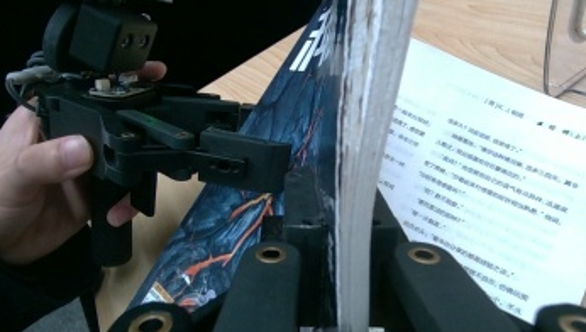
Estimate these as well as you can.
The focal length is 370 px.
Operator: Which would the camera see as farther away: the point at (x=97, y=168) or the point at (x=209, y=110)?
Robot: The point at (x=209, y=110)
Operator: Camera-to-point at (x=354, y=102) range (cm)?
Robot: 6.6cm
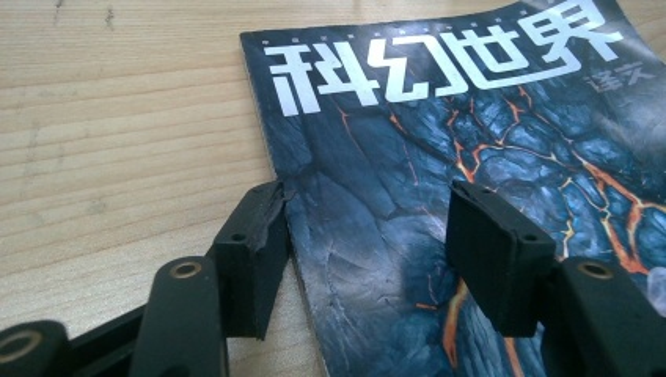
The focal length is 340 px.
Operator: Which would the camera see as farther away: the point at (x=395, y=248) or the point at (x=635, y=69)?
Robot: The point at (x=635, y=69)
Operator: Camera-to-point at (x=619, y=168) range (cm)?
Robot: 13.6cm
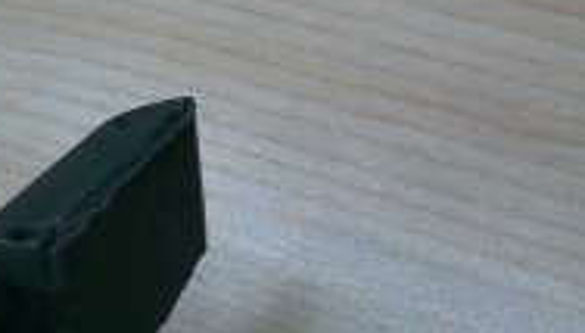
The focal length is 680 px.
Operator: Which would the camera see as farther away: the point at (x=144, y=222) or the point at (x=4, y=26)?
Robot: The point at (x=4, y=26)
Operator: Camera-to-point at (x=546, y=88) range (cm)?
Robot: 12.4cm
